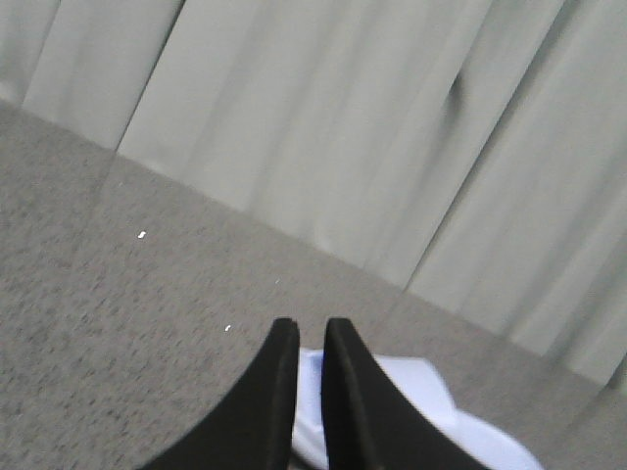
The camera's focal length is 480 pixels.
the spot at column 502, row 33 range from camera: 62.2 cm
the spot at column 106, row 284 ↔ the spot at column 598, row 54 distance: 65.2 cm
the spot at column 20, row 334 distance from lens: 27.4 cm
measured depth of the spot at column 432, row 132: 65.6 cm
distance from the spot at column 145, row 164 to the spot at column 158, row 283: 27.5 cm
